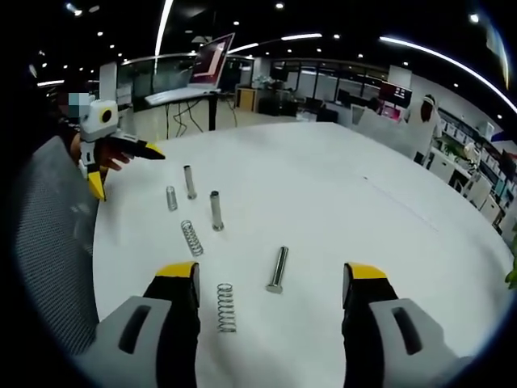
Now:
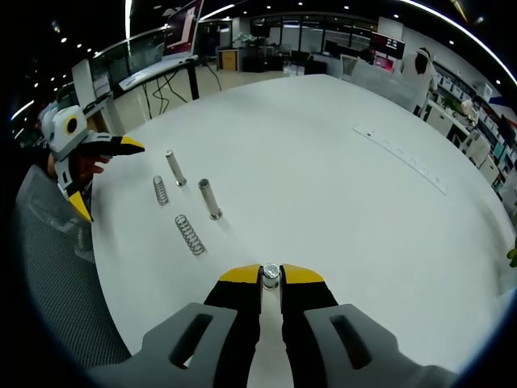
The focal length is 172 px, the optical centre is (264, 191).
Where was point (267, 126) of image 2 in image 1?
[275, 162]
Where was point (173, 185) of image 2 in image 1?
[183, 196]
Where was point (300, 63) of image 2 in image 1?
[313, 111]
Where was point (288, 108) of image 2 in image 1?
[296, 150]
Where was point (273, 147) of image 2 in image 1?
[277, 180]
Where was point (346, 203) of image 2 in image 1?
[338, 232]
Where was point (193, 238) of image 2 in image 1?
[194, 242]
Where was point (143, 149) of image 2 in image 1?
[163, 158]
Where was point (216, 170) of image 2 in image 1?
[224, 191]
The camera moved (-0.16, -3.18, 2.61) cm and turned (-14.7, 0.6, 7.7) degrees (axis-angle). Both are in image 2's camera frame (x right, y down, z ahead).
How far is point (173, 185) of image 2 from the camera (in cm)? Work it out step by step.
Match in image 1: (183, 196)
Lens distortion: too large to triangulate
Depth by eye: about 23.9 cm
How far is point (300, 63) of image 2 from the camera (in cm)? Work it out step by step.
Match in image 1: (313, 111)
Lens distortion: too large to triangulate
Depth by eye: about 354.3 cm
